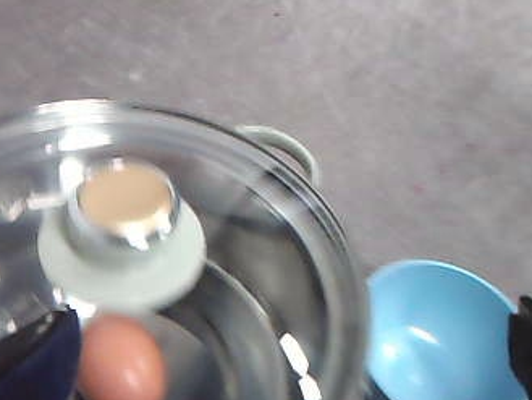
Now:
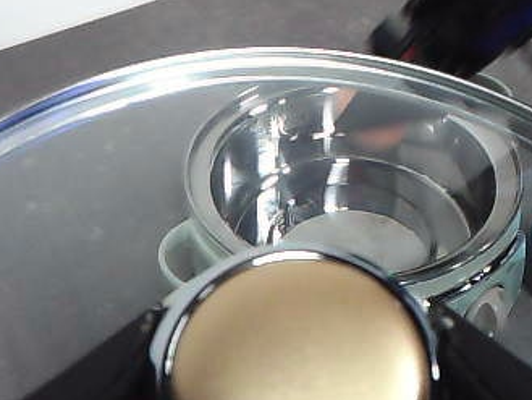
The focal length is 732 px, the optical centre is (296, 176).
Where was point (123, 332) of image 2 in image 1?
on the gripper
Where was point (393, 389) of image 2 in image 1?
moved
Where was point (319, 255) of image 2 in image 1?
moved
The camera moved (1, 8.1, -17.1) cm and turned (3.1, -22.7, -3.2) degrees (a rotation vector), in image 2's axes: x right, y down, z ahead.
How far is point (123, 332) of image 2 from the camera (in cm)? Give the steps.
Same point in image 1: it moves with the camera, so can't triangulate
Depth by eye ≈ 11.5 cm
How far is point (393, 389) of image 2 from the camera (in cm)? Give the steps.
Same point in image 1: it moved, so can't triangulate
Depth by eye ≈ 9.8 cm
